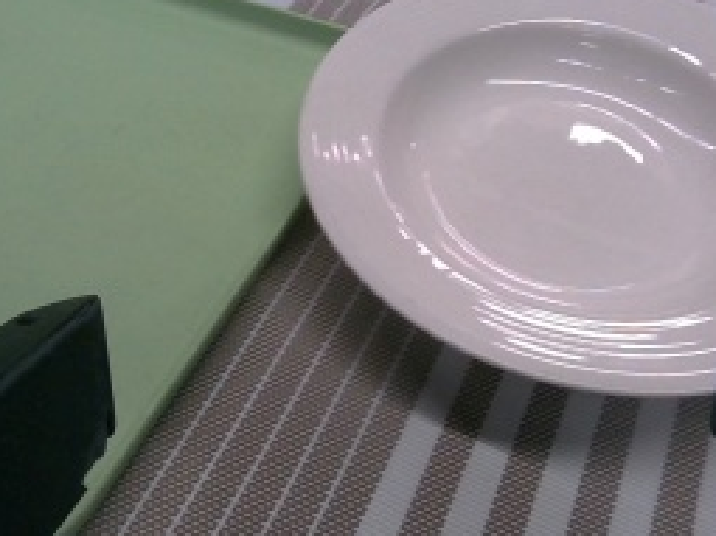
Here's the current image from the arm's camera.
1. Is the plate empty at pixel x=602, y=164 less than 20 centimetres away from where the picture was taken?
no
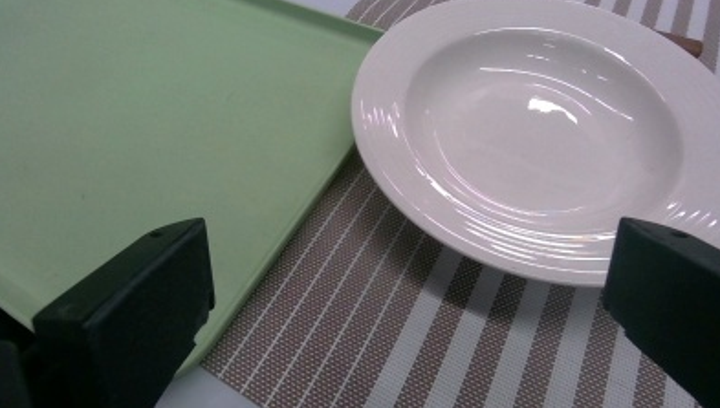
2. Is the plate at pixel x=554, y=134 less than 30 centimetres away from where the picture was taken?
yes
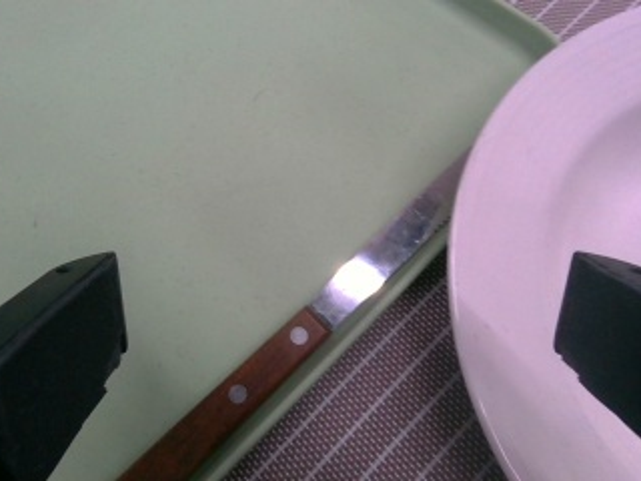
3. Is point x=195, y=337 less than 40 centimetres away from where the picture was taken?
yes
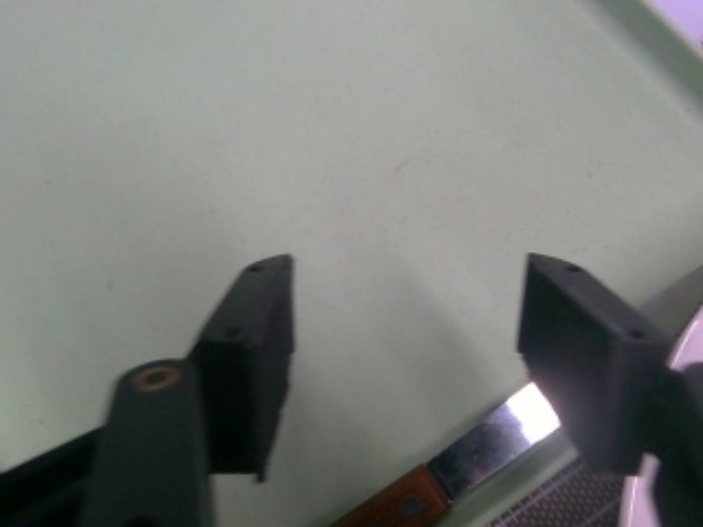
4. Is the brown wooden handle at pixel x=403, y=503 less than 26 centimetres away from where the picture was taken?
yes
